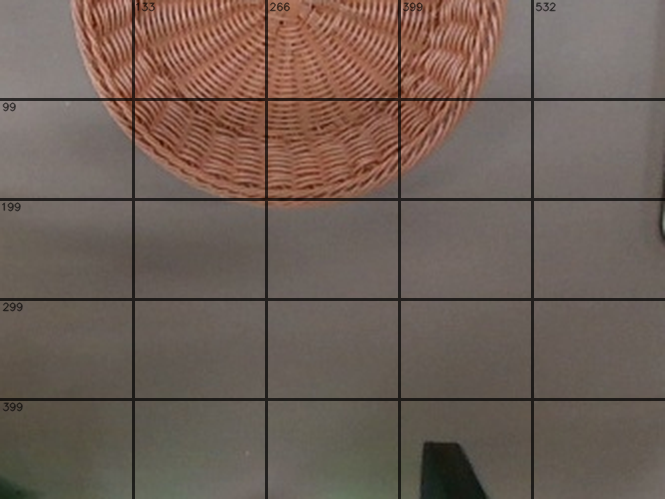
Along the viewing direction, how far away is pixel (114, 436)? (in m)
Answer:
About 0.715 meters.
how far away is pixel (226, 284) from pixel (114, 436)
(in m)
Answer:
About 0.192 meters.
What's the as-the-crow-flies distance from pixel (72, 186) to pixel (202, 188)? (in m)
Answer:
About 0.129 meters.
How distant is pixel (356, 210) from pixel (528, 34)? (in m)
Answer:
About 0.187 meters.
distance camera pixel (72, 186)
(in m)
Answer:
About 0.617 meters.
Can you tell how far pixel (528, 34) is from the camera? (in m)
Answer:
About 0.585 meters.
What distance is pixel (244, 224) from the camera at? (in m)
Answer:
About 0.637 meters.
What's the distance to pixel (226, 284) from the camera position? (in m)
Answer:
About 0.657 meters.
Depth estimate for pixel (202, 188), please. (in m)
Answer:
About 0.564 meters.
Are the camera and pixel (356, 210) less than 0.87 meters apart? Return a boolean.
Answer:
True
